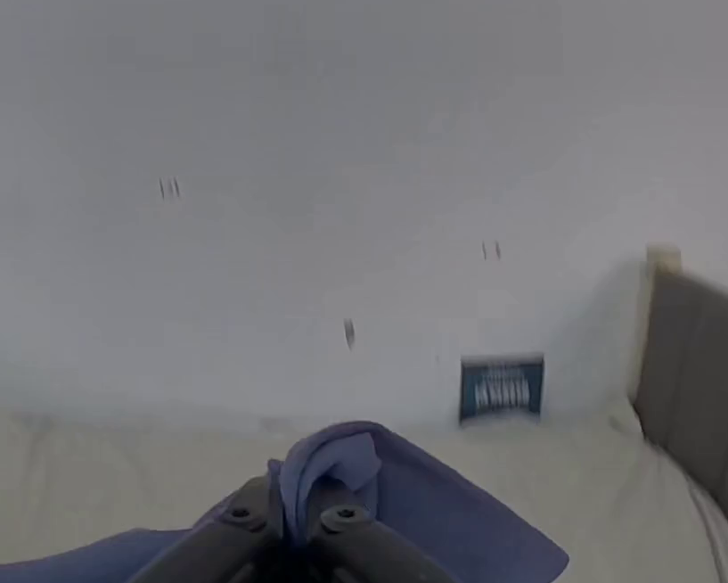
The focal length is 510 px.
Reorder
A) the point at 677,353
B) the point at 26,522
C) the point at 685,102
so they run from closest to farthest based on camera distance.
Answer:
the point at 26,522 → the point at 677,353 → the point at 685,102

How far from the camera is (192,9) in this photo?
2.650 ft

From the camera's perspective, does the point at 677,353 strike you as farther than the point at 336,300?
No

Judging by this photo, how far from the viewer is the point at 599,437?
0.864m

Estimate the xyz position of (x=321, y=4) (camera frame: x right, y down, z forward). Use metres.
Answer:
(-0.067, -0.518, 0.816)

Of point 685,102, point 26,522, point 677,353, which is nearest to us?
point 26,522

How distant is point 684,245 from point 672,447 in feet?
1.438

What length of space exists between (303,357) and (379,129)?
0.454 metres

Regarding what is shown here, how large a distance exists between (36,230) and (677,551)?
124.6 centimetres

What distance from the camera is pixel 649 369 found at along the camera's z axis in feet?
2.801

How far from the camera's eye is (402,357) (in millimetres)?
983

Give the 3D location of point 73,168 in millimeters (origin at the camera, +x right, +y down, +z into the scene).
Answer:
(-575, -241, 874)

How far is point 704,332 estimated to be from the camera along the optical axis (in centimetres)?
69.6

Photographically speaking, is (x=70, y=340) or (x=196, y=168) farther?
(x=70, y=340)

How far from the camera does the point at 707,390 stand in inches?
26.37

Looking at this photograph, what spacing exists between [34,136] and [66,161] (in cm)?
9.9

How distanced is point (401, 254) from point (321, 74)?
1.183 ft

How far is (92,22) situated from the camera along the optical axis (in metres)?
0.802

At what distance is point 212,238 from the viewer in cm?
91.7

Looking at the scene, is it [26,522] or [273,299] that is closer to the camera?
[26,522]

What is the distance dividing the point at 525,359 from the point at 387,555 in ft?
3.189

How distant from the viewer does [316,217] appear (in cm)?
91.5

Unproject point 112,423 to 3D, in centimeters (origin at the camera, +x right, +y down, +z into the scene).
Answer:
(-54.2, 29.8, 99.4)
